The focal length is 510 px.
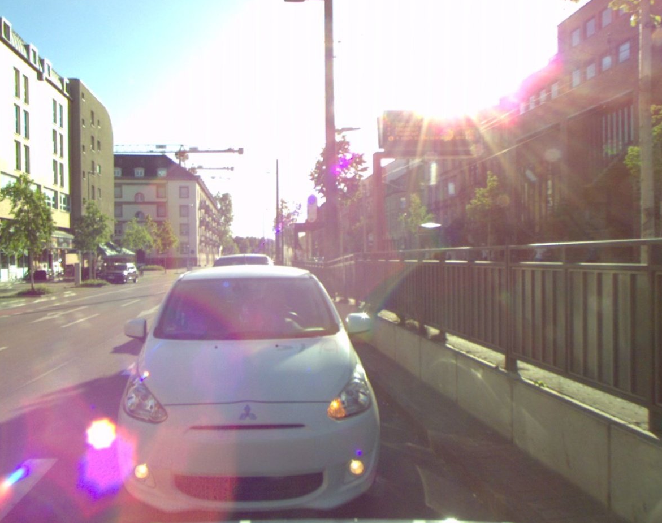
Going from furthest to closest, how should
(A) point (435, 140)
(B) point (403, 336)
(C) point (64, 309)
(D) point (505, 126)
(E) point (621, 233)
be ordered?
(D) point (505, 126) → (E) point (621, 233) → (C) point (64, 309) → (A) point (435, 140) → (B) point (403, 336)

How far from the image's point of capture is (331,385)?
321 cm

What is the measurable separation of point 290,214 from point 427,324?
103ft

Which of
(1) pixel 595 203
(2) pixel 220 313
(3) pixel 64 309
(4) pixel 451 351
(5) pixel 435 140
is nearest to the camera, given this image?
(2) pixel 220 313

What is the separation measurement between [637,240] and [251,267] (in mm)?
35407

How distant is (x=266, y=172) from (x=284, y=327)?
4034 centimetres

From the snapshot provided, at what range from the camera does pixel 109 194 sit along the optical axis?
58038mm

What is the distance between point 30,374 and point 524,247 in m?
53.9

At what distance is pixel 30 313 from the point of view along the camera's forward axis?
662 inches

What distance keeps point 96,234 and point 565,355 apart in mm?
35140

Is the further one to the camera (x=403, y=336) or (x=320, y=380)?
(x=403, y=336)

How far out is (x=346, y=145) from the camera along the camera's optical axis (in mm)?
17982

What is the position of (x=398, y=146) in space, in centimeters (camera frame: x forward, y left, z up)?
(887, -102, 190)

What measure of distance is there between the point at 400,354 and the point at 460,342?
1467 millimetres

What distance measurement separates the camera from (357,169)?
18359mm

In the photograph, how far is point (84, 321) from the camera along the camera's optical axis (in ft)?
45.9

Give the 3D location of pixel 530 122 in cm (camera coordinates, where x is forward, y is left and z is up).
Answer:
(5318, -1833, 1319)

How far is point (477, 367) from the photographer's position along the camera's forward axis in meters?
5.08

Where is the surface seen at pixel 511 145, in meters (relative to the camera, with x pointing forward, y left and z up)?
(56.72, -17.68, 11.85)

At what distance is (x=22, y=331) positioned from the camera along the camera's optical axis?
39.8 feet

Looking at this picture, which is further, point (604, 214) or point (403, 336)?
point (604, 214)

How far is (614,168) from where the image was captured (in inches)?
1763

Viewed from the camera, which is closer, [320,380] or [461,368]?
[320,380]
